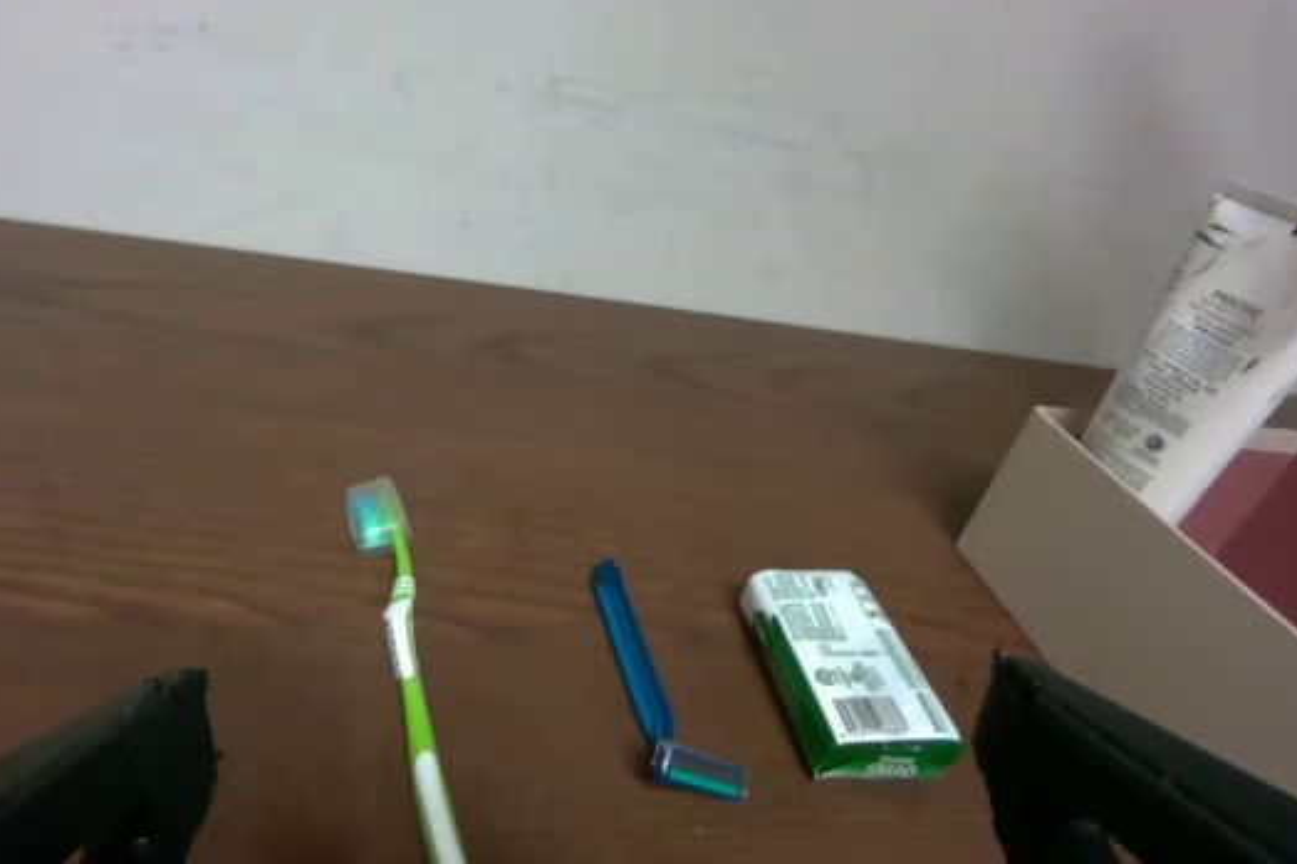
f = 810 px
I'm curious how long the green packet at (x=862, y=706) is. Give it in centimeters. 9.1
